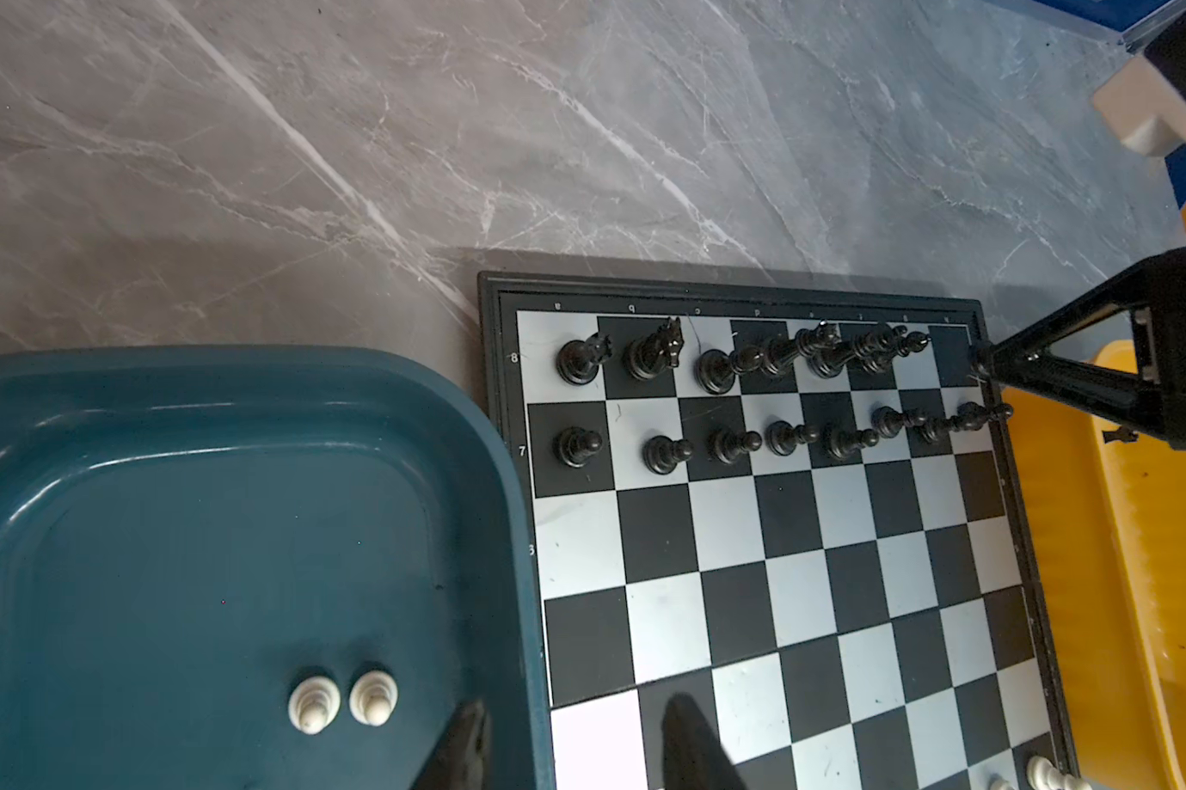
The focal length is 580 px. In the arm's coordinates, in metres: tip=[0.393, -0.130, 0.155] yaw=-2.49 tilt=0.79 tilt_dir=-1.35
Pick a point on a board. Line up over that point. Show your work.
Board: at (808, 590)
Spot straight below the gripper: (430, 631)
Error right in the image: about 0.168 m
Error up in the image: about 0.010 m
Image right, in the arm's axes = (cos(yaw), sin(yaw)) = (cos(-2.49), sin(-2.49)) = (-0.795, -0.606)
Image up, in the arm's axes = (-sin(yaw), cos(yaw)) = (0.606, -0.795)
Move = error right * image right + error up * image up = 0.168 * (-0.795, -0.606) + 0.010 * (0.606, -0.795) = (-0.128, -0.110) m
Target = tip + move = (0.393, -0.130) + (-0.128, -0.110) = (0.265, -0.240) m
Length of the move = sqrt((-0.128)^2 + (-0.110)^2) = 0.169 m
Lined up to begin with (within 0.02 m)? 0.169 >= 0.02, so no
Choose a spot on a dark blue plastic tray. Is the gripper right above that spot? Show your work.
Dark blue plastic tray: at (85, 544)
Spot straight below the gripper: (430, 631)
Error right in the image: about -0.109 m
Error up in the image: about 0.030 m
Image right, in the arm's axes = (cos(yaw), sin(yaw)) = (cos(-2.49), sin(-2.49)) = (-0.795, -0.606)
Image up, in the arm's axes = (-sin(yaw), cos(yaw)) = (0.606, -0.795)
Move = error right * image right + error up * image up = -0.109 * (-0.795, -0.606) + 0.030 * (0.606, -0.795) = (0.105, 0.042) m
Target = tip + move = (0.393, -0.130) + (0.105, 0.042) = (0.498, -0.088) m
Length of the move = sqrt(0.105^2 + 0.042^2) = 0.113 m
Lined up (within 0.02 m)? 0.113 >= 0.02, so no
